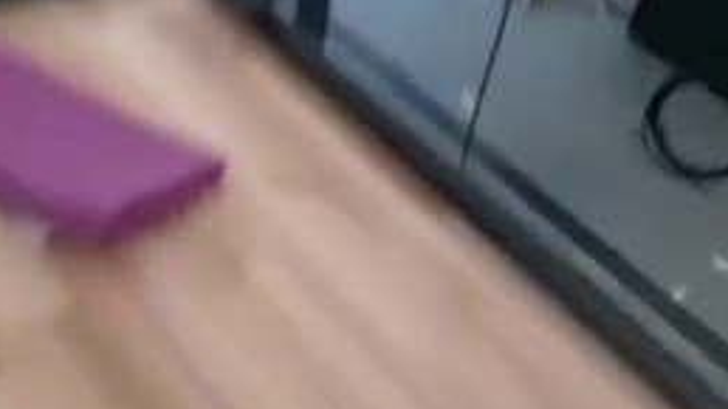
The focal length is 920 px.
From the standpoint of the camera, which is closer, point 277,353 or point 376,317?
point 277,353

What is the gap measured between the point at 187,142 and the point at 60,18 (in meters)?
0.191

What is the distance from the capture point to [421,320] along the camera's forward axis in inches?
21.67

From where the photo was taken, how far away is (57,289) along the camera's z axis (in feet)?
1.704

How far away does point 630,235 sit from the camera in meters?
2.025

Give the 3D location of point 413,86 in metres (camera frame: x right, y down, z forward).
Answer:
(0.125, -0.288, 2.327)

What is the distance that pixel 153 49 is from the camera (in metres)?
0.717

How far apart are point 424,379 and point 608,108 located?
200.2cm

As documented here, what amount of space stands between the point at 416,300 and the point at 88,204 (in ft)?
0.661

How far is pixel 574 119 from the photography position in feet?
7.621

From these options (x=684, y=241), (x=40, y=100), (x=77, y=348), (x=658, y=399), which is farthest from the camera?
(x=684, y=241)

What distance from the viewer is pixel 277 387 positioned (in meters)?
0.493

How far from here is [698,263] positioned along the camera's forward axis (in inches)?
78.30

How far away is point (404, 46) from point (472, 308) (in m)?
1.950

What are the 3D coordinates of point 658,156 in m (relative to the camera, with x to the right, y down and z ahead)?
(0.729, -0.115, 2.266)

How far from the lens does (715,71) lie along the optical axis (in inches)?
93.91

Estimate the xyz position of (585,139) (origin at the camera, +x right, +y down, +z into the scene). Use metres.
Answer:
(0.546, -0.155, 2.268)

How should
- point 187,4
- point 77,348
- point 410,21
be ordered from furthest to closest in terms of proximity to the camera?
point 410,21, point 187,4, point 77,348

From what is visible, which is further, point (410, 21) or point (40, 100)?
point (410, 21)

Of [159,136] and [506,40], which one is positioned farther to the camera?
[506,40]

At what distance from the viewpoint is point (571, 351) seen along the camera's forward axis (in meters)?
0.551

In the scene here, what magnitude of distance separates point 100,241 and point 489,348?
0.777ft

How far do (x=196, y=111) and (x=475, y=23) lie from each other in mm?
2026
